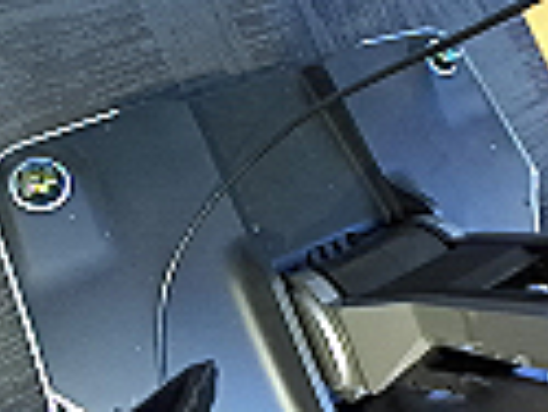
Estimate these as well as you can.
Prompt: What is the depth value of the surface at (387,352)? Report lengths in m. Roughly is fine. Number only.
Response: 0.29

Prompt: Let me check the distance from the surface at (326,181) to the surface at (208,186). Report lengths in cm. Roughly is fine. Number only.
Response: 16

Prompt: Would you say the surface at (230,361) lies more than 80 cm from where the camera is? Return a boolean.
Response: False

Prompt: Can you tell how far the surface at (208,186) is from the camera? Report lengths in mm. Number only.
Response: 437

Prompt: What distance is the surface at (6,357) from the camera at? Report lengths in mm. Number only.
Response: 480

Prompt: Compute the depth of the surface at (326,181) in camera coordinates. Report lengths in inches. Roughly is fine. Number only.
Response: 20

